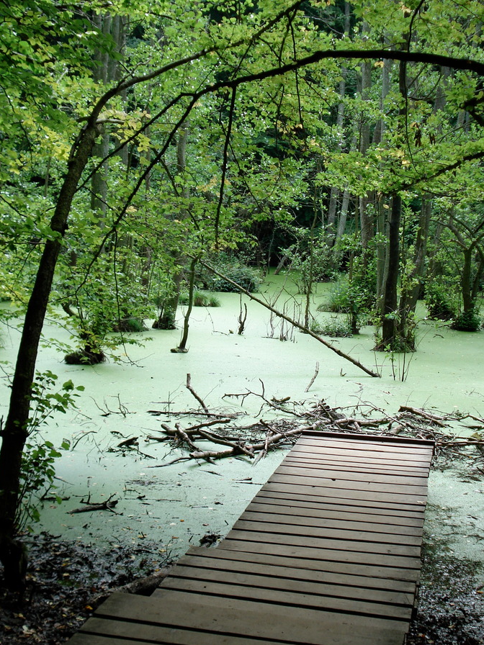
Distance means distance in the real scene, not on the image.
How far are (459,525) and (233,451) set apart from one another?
5.33 feet

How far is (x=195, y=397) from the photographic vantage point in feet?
17.5

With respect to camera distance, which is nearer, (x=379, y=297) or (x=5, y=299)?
(x=5, y=299)

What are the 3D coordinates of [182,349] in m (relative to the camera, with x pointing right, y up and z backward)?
(-0.80, -0.36, -8.02)

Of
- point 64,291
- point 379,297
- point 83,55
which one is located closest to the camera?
point 83,55

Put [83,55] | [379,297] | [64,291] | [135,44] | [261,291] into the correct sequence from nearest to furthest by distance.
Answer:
[83,55], [64,291], [379,297], [261,291], [135,44]

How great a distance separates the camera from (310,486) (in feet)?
10.7

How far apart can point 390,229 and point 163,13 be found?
497cm

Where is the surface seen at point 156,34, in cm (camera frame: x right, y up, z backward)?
(-228, 770, -1608)

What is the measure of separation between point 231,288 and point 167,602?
43.6ft

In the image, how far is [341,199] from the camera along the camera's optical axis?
1913 cm

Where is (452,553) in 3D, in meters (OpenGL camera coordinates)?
(1.07, -1.18, -2.99)

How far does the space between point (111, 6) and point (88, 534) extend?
128 inches

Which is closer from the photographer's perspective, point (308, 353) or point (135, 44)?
point (308, 353)

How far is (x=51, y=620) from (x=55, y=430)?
93.1 inches

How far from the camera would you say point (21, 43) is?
2.88 meters

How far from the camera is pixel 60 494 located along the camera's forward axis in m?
3.53

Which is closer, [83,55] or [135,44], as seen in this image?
[83,55]

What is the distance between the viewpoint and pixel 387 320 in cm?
865

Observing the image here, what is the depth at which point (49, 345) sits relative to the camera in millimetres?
3781

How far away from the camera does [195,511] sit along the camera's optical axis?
133 inches

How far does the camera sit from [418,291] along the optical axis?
9621 mm

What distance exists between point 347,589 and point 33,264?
125 inches
